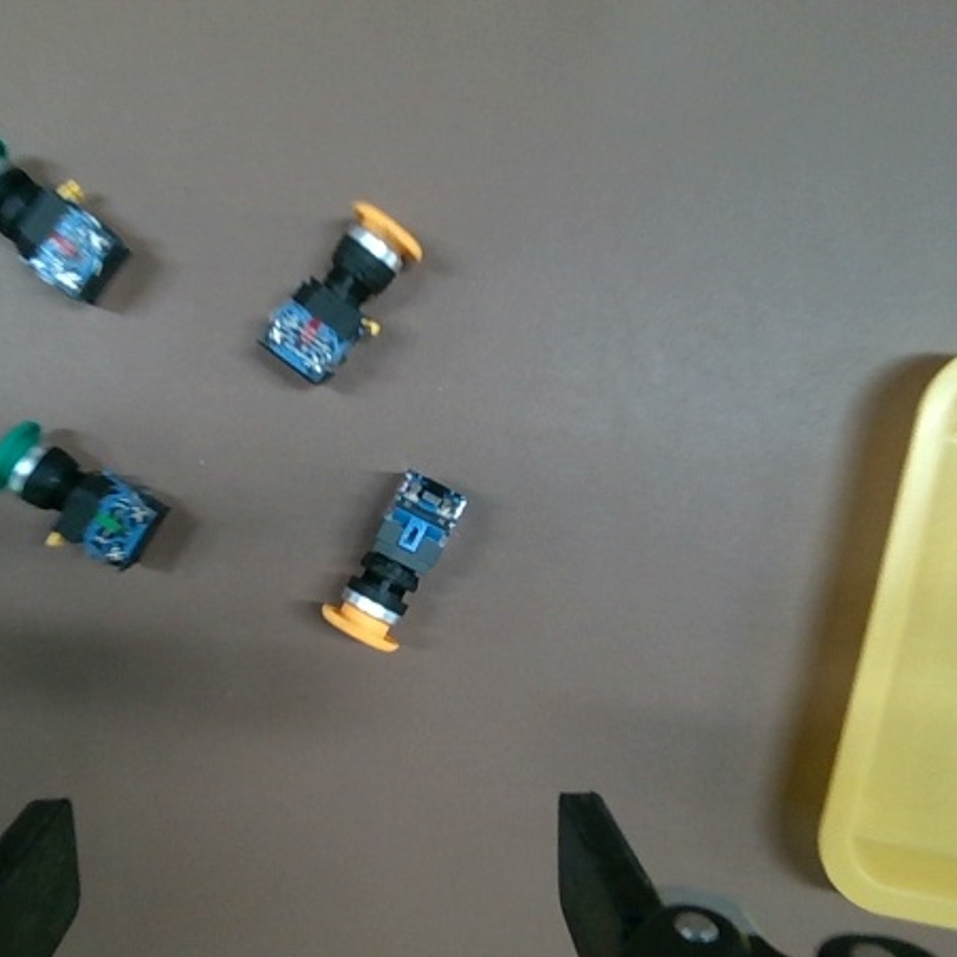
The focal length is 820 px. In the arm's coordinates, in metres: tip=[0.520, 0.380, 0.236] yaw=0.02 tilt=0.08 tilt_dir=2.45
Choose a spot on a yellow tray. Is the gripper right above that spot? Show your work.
Yellow tray: pixel (934, 811)
Where the gripper would land: (370, 618)
Gap right in the picture ≈ 0.269 m
Gap up in the picture ≈ -0.101 m
Picture right, in the arm's axes = (cos(yaw), sin(yaw)) = (cos(0.02), sin(0.02)) = (1.000, 0.020)
Picture up, in the arm's axes = (-sin(yaw), cos(yaw)) = (-0.020, 1.000)
Move = gap right × picture right + gap up × picture up = 0.269 × (1.000, 0.020) + (-0.101) × (-0.020, 1.000) = (0.271, -0.096) m
New position = tip + move = (0.520, 0.380) + (0.271, -0.096) = (0.791, 0.284) m
Distance to move = √(0.271² + (-0.096)²) = 0.288 m
Lined up (within 0.02 m)? 0.288 ≥ 0.02, so no
